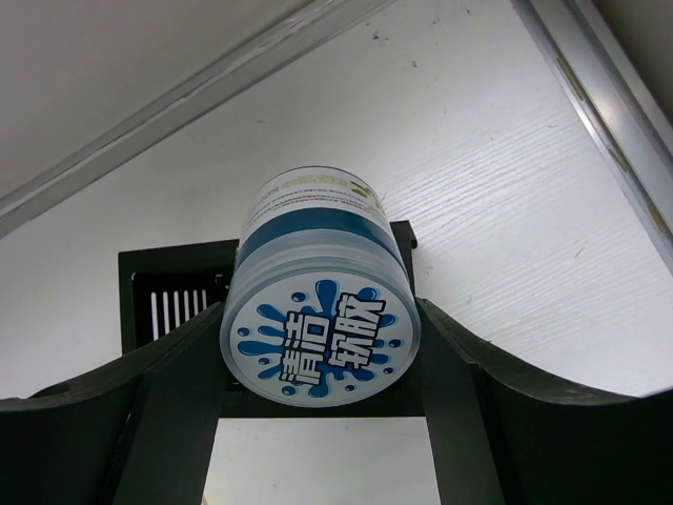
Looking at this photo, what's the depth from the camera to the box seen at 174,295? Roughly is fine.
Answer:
30 cm.
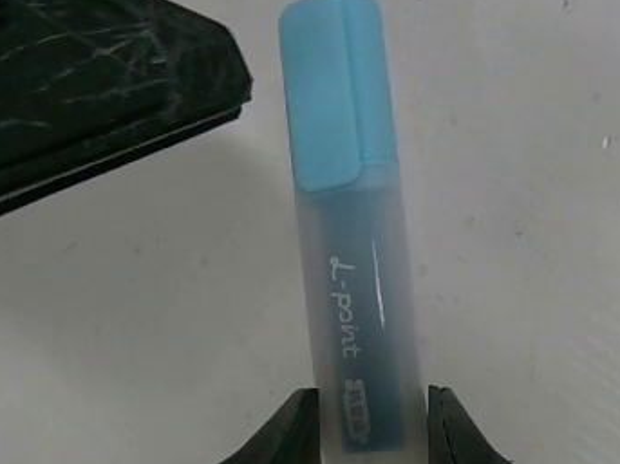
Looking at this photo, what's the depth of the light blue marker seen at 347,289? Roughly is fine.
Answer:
15 cm.
